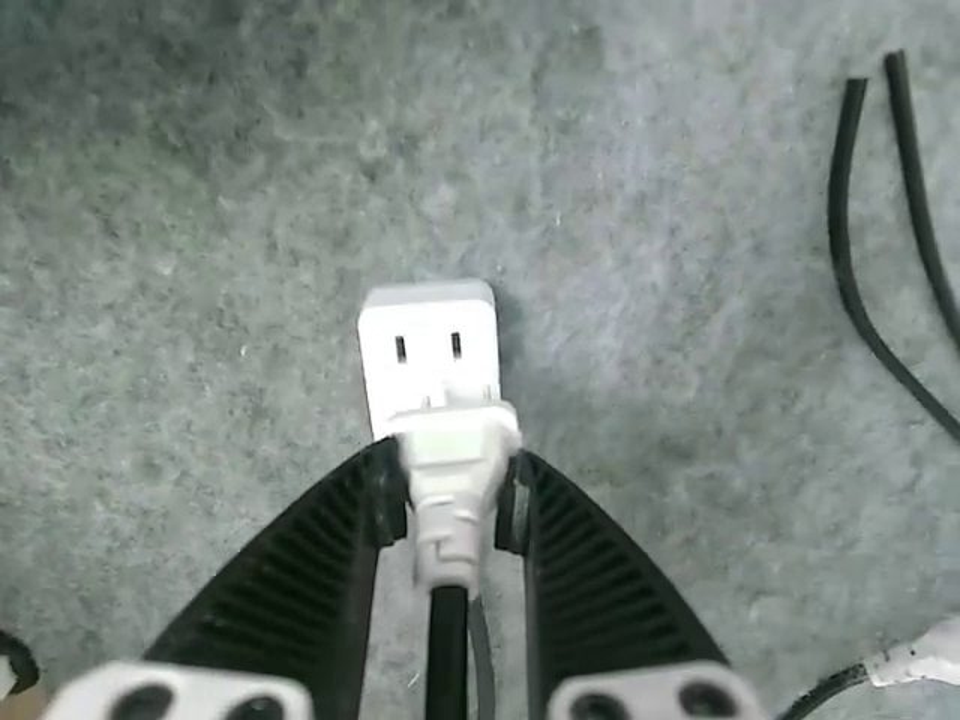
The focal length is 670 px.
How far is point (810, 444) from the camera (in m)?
0.185
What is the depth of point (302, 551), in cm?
9.6
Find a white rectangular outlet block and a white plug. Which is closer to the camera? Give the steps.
White rectangular outlet block: at (428, 333), depth ≈ 14.0 cm
White plug: at (927, 659), depth ≈ 20.4 cm
Comparison: 14.0 < 20.4
Closer: white rectangular outlet block
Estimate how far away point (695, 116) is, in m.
0.149
